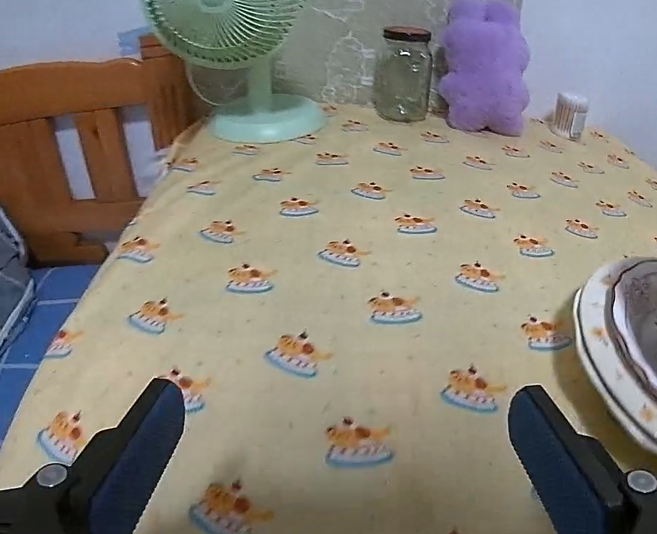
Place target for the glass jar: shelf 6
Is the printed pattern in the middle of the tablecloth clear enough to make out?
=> Yes, the printed pattern is clear enough to make out.
Give me the depth of the green fan seen at [224, 4].
=> Roughly 0.426 m
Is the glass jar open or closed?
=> The glass jar is closed.
Report the point-to-point distance between the purple plush toy seen at [484, 66] and the green fan seen at [224, 4].
=> Roughly 0.375 m
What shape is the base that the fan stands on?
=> Round
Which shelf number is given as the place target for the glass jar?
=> The place target for the glass jar is shelf 6.
